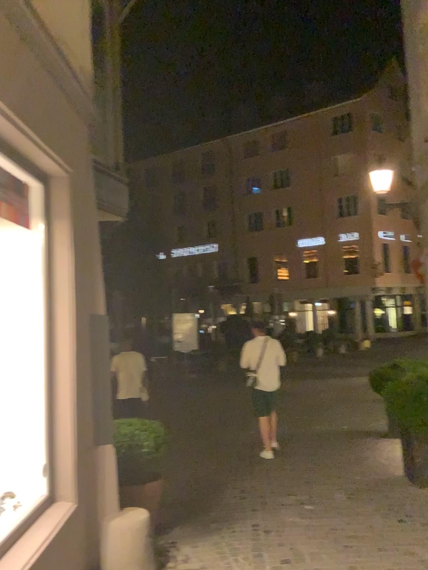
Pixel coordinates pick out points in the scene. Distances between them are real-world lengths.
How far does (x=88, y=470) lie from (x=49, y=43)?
2.87 metres

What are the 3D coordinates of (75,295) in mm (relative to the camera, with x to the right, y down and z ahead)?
(-994, 77, 4000)

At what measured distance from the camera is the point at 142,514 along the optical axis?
13.5 feet

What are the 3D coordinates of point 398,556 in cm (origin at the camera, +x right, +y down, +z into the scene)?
(133, 196, 405)

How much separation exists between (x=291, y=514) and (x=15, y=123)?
390cm

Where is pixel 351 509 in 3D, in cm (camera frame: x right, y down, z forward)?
(122, 199, 495)

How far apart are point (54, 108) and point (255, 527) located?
363cm

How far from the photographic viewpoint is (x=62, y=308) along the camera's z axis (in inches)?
155

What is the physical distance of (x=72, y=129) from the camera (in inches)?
147

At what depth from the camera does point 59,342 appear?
3.90 m

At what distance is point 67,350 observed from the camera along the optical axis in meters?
3.94

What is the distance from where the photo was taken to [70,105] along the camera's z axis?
365cm

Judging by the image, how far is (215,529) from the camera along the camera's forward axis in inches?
186

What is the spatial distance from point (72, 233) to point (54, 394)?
113 centimetres

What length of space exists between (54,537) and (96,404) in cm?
112

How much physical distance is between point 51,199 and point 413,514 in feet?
12.9

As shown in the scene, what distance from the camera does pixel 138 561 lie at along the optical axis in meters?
3.97

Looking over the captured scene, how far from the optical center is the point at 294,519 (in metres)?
4.80
